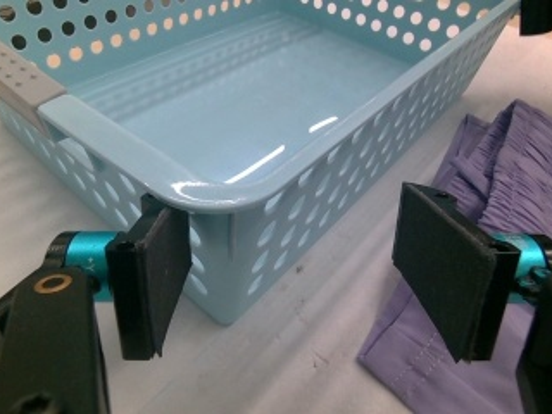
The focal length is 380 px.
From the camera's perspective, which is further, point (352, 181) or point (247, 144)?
point (247, 144)

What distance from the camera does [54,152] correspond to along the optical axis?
167 millimetres

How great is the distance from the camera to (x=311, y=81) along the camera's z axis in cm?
28.5

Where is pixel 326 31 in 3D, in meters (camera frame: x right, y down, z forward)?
(0.047, -0.162, 0.348)

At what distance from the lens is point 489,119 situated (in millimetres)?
288

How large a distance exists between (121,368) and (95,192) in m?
0.07

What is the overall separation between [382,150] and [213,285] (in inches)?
4.37

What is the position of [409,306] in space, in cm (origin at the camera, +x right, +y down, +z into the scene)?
(5.7, 4.3, 16.3)

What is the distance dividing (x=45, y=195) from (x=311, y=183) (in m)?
0.14

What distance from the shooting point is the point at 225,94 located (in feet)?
0.85

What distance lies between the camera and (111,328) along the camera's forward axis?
13.6 cm

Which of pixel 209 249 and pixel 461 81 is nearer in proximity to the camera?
pixel 209 249

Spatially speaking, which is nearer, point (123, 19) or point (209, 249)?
point (209, 249)

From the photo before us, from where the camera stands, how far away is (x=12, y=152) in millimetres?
200

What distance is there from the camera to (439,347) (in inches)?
6.09

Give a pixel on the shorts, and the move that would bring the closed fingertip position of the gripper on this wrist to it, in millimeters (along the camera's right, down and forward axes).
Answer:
[523, 173], offset (124, -20, 87)

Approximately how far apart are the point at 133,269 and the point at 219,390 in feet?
0.28

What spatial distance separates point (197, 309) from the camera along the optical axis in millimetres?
152
